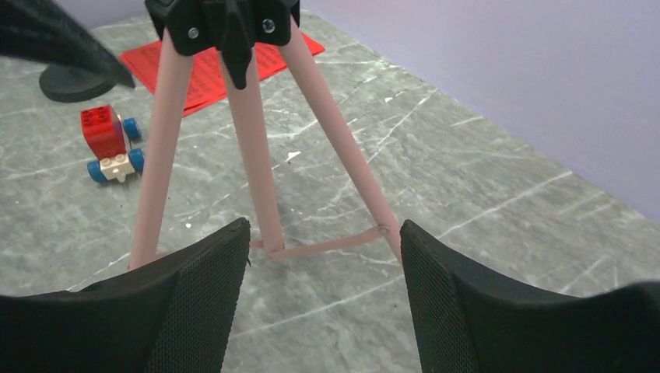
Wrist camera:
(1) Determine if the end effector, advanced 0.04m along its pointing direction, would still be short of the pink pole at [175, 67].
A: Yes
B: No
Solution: A
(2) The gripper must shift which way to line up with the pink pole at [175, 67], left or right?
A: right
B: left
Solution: B
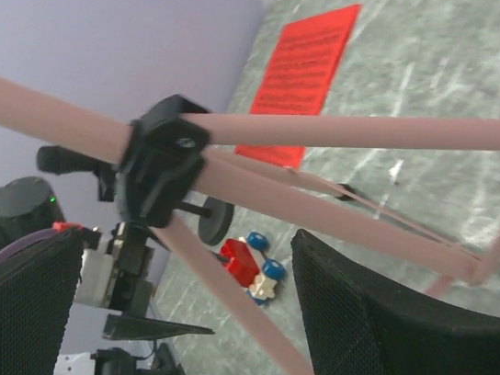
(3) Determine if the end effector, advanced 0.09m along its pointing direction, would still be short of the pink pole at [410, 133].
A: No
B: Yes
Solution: A
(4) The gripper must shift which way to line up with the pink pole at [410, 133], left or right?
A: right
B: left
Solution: A
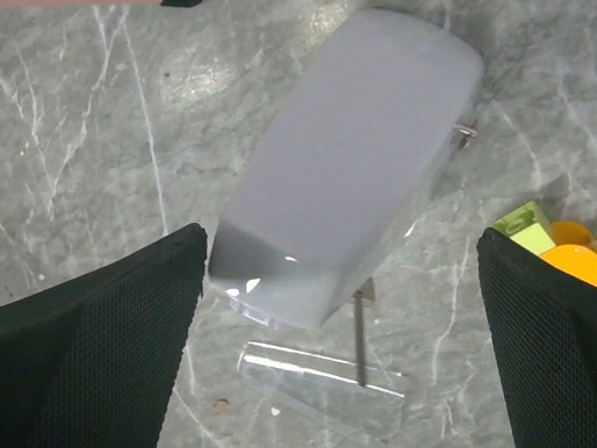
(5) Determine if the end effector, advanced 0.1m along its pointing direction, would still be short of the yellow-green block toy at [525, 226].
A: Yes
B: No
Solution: B
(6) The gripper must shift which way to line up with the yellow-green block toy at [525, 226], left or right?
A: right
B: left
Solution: A
